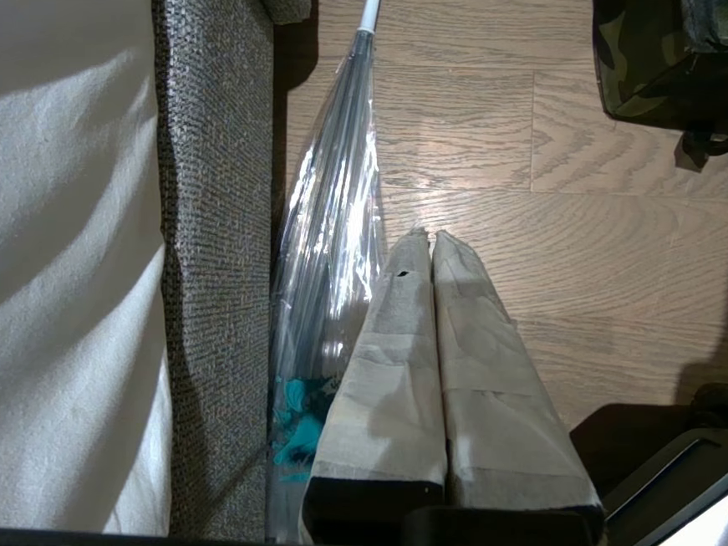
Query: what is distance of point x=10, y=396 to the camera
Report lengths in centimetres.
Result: About 16.3 cm
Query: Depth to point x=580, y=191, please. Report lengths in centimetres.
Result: About 57.9 cm
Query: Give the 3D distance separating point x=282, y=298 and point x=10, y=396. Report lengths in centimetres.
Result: About 37.4 cm
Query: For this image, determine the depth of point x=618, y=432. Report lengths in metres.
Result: About 0.581 m
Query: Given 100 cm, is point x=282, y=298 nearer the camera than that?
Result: Yes
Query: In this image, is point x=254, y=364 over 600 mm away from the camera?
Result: No
